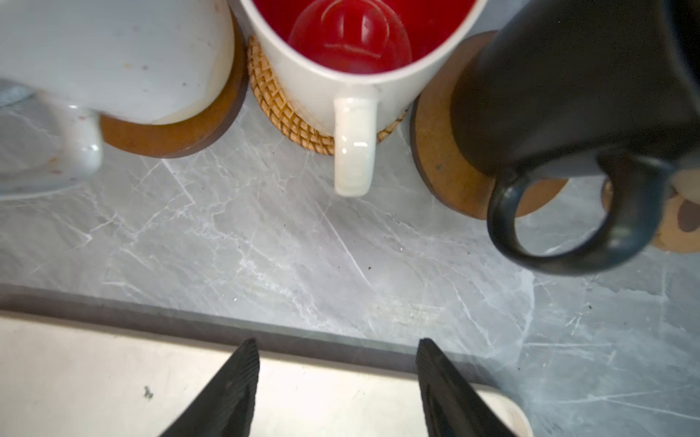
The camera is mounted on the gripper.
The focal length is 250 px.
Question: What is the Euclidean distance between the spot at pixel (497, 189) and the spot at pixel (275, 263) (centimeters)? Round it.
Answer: 14

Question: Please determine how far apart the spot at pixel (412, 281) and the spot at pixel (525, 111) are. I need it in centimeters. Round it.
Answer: 11

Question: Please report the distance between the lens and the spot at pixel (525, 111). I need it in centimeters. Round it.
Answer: 10

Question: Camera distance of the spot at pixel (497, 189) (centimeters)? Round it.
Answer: 13

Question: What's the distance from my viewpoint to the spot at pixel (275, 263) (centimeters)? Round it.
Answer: 16

